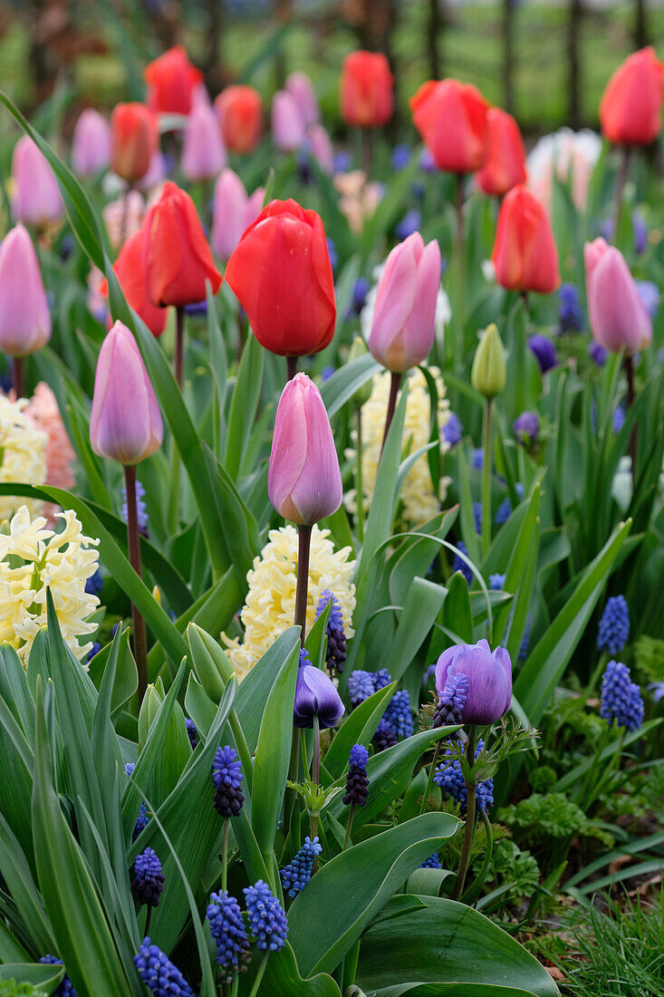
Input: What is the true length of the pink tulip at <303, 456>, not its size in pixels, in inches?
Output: About 2.4 in
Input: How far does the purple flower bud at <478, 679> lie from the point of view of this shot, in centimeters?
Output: About 59.6 cm
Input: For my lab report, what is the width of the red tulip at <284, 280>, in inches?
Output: About 1.8 in
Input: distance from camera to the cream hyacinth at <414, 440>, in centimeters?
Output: About 91.4 cm
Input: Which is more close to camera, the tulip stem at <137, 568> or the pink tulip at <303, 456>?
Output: The pink tulip
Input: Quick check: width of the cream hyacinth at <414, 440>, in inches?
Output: About 2.4 in
